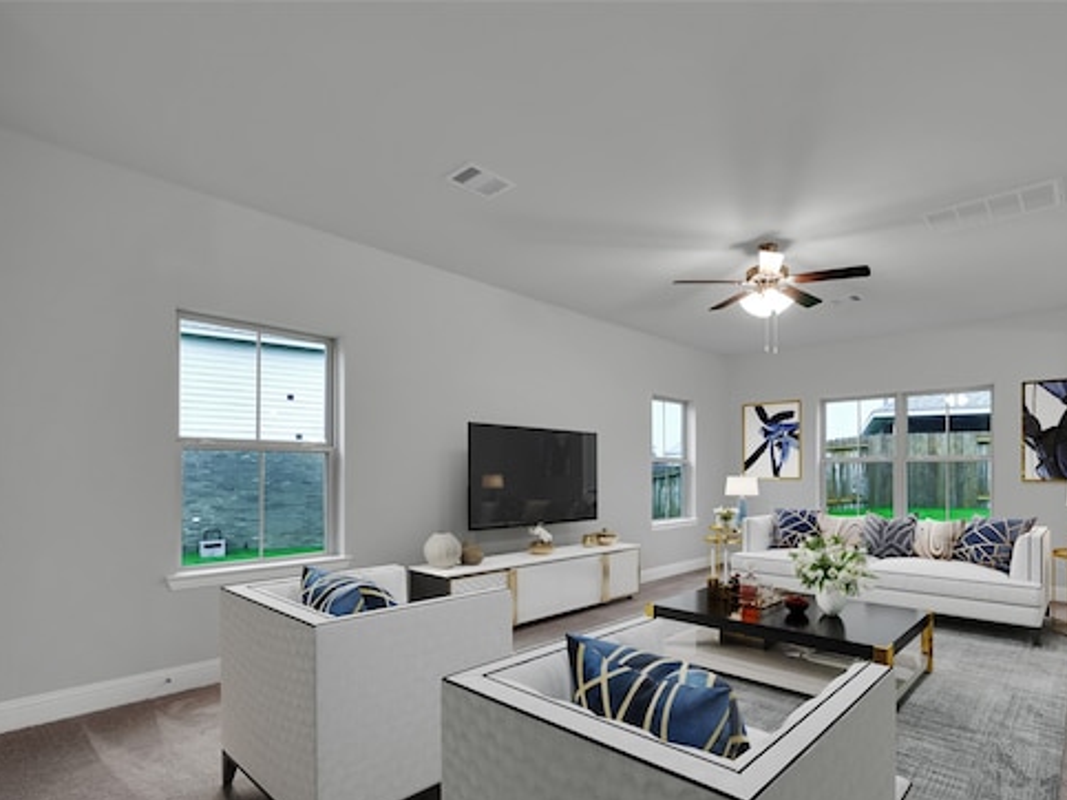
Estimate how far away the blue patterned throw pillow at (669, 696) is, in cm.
122.9
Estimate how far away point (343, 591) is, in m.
2.078
